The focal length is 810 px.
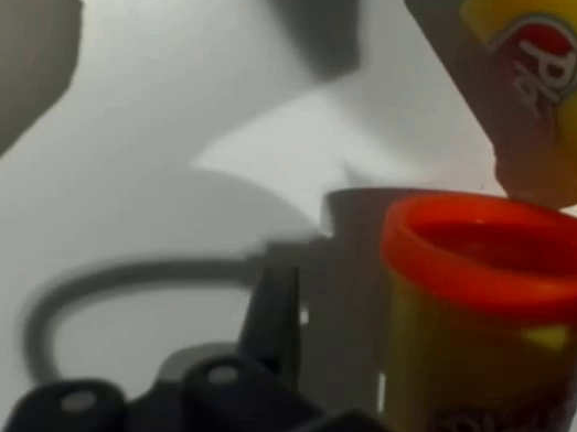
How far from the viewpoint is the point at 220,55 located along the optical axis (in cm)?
18.2

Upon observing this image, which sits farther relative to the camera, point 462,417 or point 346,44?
point 346,44

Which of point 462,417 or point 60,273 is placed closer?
point 462,417

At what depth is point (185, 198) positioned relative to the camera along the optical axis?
0.188 meters

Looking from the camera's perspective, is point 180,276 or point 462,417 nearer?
point 462,417

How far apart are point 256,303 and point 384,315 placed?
60 mm

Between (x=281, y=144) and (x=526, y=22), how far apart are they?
6.4cm

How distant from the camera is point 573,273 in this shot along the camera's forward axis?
0.500 ft

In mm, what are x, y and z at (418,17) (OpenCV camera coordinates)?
(29, -45, 178)

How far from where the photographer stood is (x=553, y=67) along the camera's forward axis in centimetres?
14.3

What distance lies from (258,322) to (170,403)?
0.070ft

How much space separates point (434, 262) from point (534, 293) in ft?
0.060

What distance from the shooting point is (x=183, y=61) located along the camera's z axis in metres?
0.182

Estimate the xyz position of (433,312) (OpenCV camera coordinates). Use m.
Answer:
(0.026, 0.017, 0.143)

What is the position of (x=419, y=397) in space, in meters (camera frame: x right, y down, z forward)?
(0.025, 0.034, 0.152)

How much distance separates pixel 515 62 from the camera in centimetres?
14.9

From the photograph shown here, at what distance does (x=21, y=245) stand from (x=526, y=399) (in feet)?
0.385

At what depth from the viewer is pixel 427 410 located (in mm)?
151

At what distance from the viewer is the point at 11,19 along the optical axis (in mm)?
183

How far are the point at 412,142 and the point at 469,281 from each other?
5.3 cm

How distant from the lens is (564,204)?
0.184 metres
